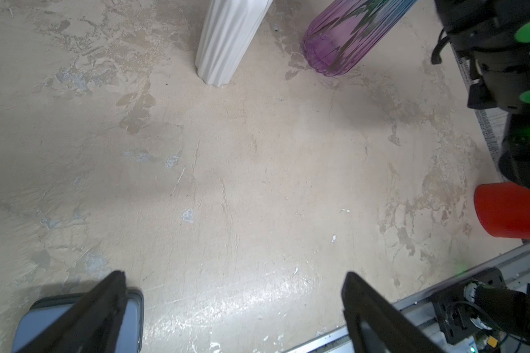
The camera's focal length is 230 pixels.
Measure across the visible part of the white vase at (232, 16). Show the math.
Physical size: about 5.5 cm
Endpoints: (208, 7), (258, 26)
Size in pixels = sqrt((258 - 208)^2 + (26 - 7)^2) = 53 px
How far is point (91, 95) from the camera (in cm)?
28.3
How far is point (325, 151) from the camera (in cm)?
38.3
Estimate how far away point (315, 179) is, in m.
0.36
